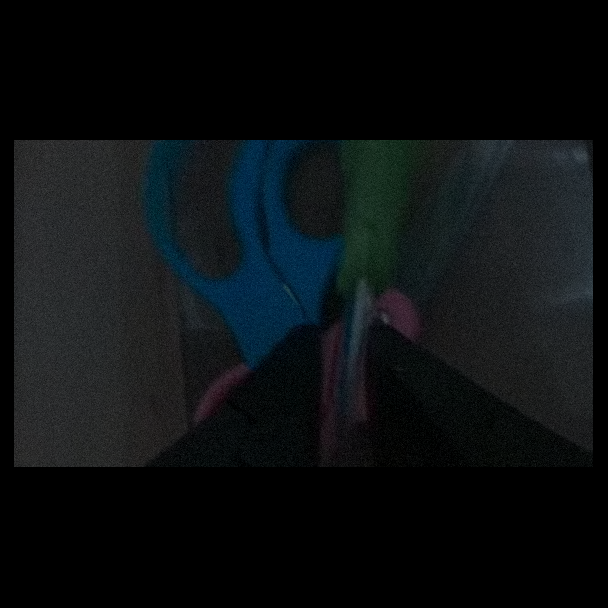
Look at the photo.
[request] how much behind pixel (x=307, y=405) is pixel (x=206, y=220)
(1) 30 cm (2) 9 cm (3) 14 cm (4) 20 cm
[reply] (2) 9 cm
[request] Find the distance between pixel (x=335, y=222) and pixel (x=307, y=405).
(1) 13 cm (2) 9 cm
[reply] (2) 9 cm
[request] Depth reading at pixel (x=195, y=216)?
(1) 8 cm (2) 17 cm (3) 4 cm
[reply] (2) 17 cm
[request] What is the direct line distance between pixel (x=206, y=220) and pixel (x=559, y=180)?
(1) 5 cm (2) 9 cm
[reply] (2) 9 cm
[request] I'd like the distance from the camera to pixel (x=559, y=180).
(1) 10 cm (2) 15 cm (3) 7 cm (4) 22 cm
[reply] (2) 15 cm
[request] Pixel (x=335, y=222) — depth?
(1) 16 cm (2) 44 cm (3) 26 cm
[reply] (1) 16 cm
